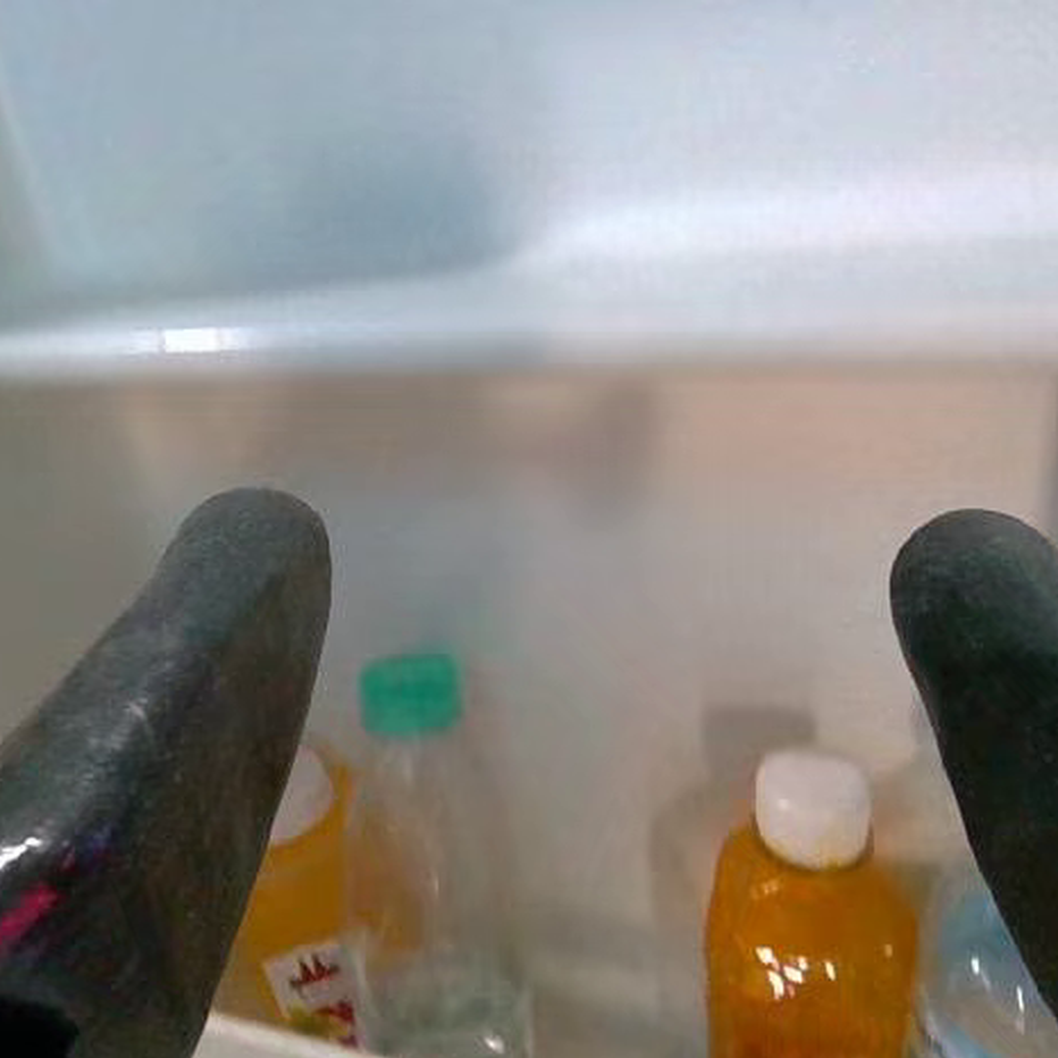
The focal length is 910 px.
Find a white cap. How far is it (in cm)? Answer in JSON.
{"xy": [811, 795], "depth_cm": 22.0}
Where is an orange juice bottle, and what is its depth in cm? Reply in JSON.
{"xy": [811, 925], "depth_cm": 22.1}
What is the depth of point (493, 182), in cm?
19.4
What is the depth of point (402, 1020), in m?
0.275
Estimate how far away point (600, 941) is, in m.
0.284
